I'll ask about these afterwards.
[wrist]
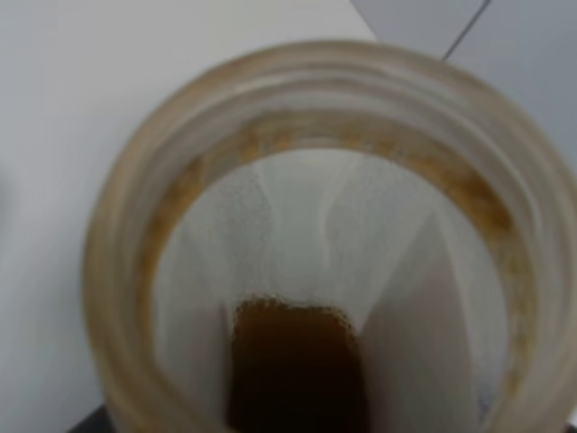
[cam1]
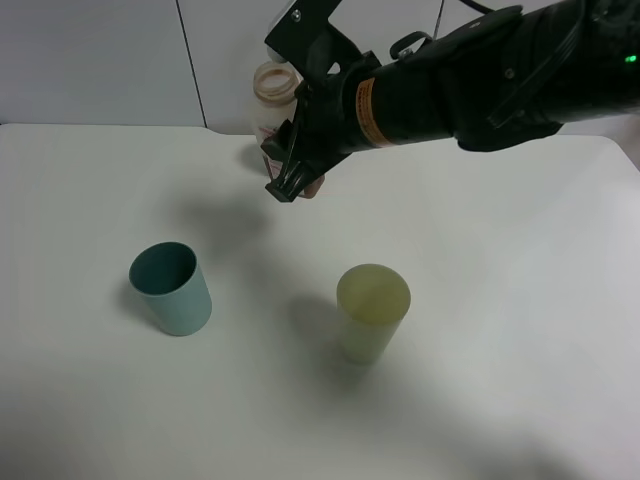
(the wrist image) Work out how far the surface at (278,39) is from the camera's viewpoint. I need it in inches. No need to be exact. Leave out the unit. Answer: 18
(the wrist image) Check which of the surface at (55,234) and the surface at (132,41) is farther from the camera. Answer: surface at (132,41)
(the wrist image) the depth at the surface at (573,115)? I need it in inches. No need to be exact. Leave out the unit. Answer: 16
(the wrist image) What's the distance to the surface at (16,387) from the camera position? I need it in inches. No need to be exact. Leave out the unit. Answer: 11
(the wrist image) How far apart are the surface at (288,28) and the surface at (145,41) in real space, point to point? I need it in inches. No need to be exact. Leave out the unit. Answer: 5
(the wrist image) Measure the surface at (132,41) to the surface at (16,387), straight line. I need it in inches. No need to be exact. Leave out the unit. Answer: 10
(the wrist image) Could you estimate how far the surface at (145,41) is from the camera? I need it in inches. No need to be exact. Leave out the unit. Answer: 16
